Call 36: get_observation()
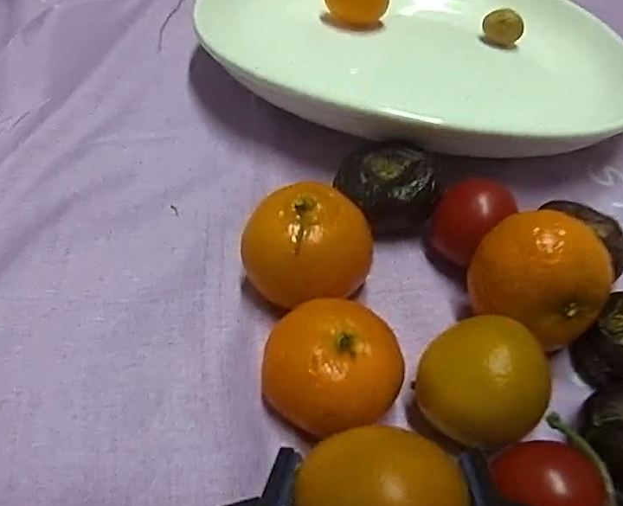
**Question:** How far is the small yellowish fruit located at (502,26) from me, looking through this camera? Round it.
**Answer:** approximately 30 centimeters

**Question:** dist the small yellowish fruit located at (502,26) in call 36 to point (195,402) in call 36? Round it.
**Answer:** approximately 28 centimeters

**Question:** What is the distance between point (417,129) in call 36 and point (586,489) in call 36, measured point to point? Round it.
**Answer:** approximately 14 centimeters

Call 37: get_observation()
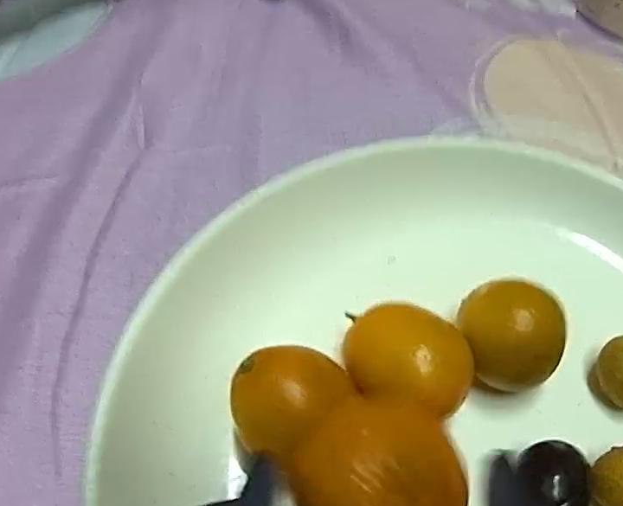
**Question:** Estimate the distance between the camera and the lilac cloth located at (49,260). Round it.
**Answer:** approximately 21 centimeters

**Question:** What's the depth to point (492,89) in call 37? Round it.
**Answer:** approximately 29 centimeters

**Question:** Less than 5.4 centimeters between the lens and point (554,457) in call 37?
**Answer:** no

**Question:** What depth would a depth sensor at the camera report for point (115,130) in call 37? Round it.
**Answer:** approximately 26 centimeters

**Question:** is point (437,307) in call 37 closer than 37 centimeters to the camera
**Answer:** yes

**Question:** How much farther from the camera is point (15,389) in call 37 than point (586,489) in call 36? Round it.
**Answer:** 7 centimeters

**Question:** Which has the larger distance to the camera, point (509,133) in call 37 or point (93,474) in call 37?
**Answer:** point (509,133) in call 37

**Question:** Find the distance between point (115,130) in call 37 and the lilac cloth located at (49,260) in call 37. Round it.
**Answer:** approximately 8 centimeters

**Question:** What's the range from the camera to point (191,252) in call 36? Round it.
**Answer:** approximately 19 centimeters

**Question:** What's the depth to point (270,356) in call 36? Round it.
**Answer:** approximately 14 centimeters

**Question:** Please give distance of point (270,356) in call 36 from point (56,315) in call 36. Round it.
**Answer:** approximately 8 centimeters

